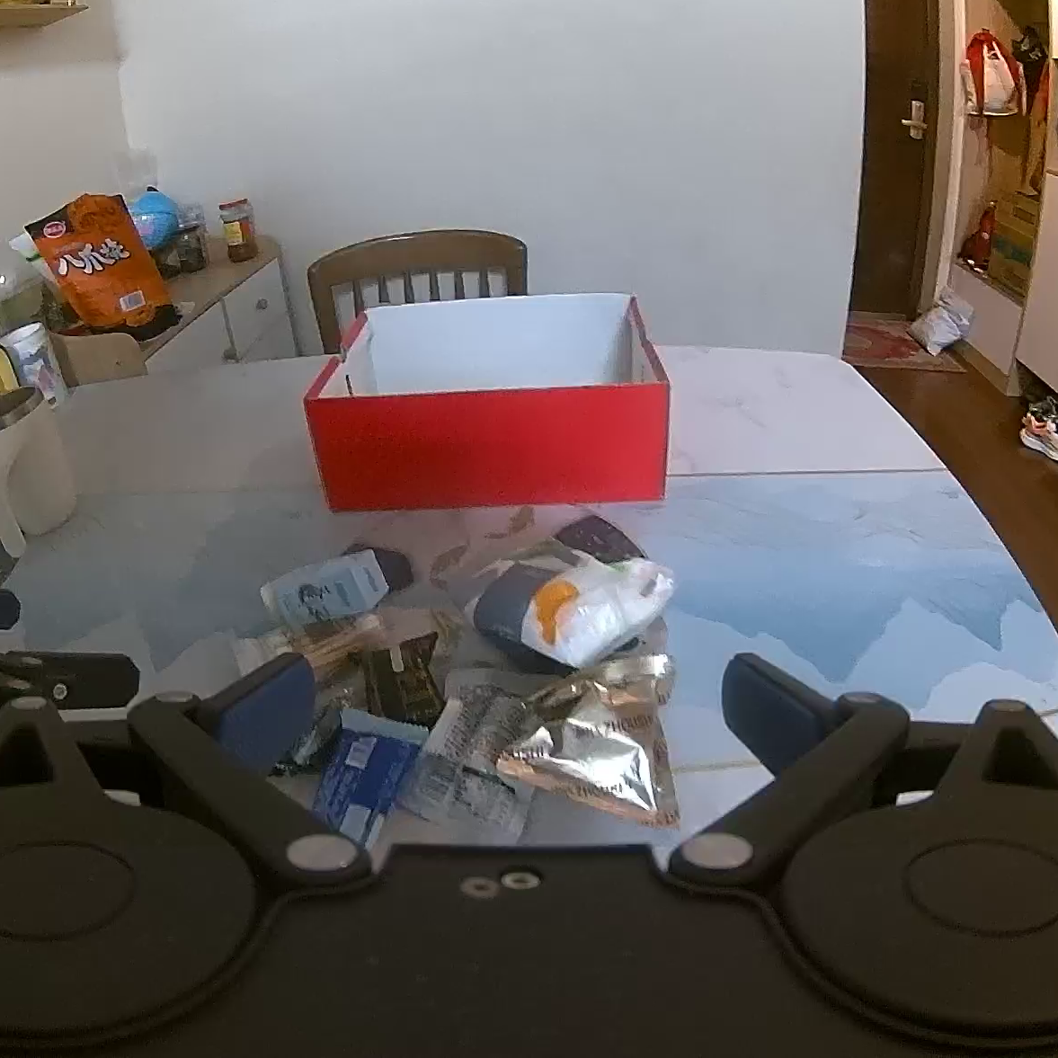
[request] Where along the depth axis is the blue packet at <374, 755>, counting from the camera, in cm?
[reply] The estimated depth of the blue packet at <374, 755> from the camera is 33 centimeters.
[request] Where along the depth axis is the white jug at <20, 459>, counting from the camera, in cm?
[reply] The estimated depth of the white jug at <20, 459> from the camera is 51 centimeters.
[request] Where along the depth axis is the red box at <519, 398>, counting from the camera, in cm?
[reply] The estimated depth of the red box at <519, 398> from the camera is 49 centimeters.
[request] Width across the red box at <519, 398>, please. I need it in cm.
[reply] The true width of the red box at <519, 398> is 28 centimeters.
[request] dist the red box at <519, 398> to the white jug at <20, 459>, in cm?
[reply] Taking depth into account, the red box at <519, 398> and the white jug at <20, 459> are 48 centimeters apart.
